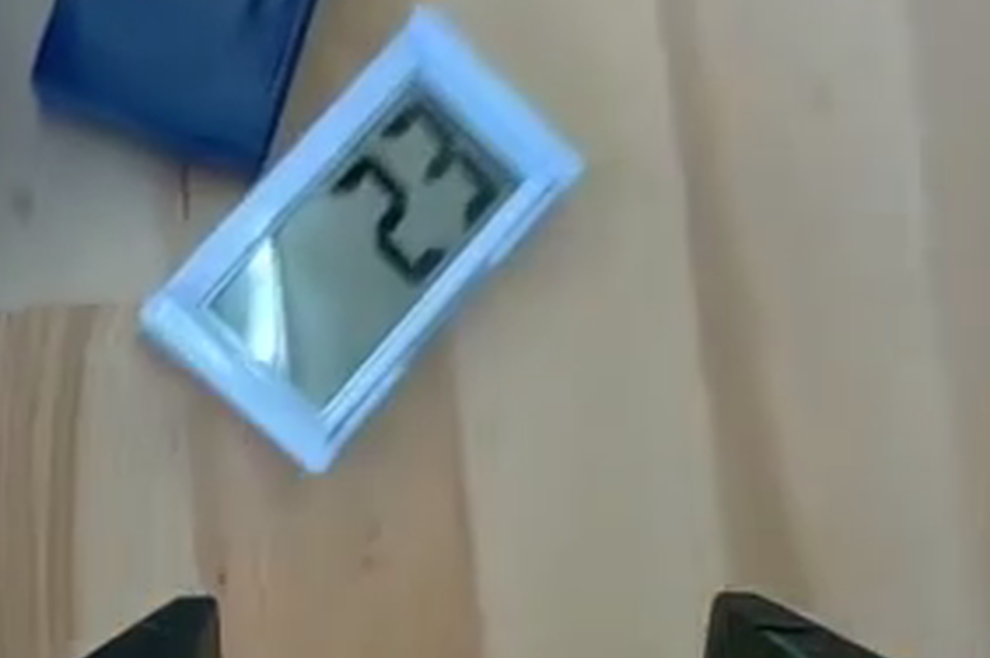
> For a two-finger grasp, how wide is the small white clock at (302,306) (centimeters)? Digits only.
3.3
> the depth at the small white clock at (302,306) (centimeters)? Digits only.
16.4
